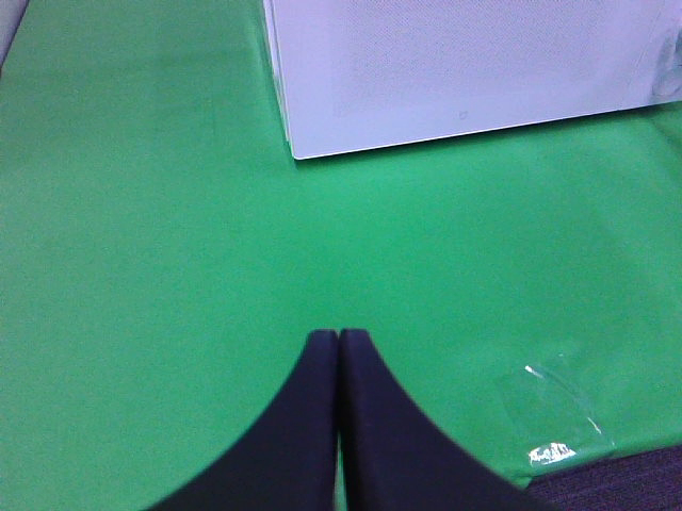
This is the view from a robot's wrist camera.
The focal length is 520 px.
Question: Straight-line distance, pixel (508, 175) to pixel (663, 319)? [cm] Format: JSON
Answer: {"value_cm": 18.5}

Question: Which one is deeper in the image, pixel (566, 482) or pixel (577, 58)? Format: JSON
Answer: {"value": "pixel (577, 58)"}

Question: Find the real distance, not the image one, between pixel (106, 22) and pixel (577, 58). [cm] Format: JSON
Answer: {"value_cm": 63.7}

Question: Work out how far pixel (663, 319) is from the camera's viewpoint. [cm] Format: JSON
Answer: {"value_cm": 40.5}

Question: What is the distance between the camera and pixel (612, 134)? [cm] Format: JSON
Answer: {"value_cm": 54.7}

